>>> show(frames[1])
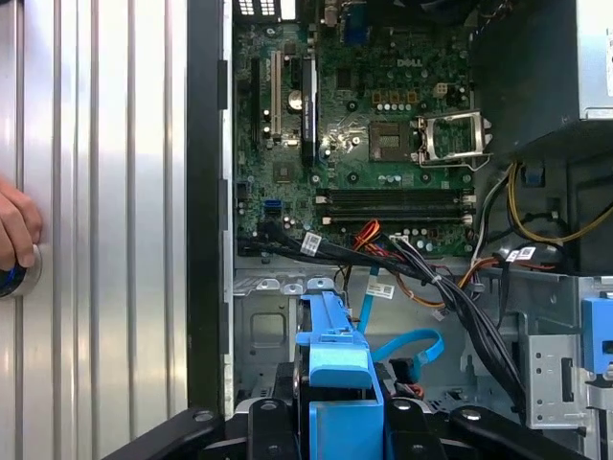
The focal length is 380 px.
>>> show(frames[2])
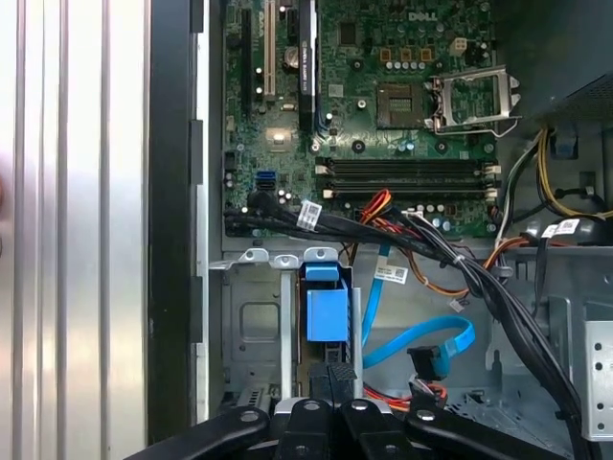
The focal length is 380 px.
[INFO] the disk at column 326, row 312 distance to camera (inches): 8
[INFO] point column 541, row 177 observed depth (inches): 13
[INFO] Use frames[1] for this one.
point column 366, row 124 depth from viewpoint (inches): 16
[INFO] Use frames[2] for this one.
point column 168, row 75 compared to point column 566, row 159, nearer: point column 168, row 75
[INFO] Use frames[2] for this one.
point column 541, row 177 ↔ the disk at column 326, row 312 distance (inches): 10
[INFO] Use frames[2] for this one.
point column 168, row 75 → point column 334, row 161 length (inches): 7
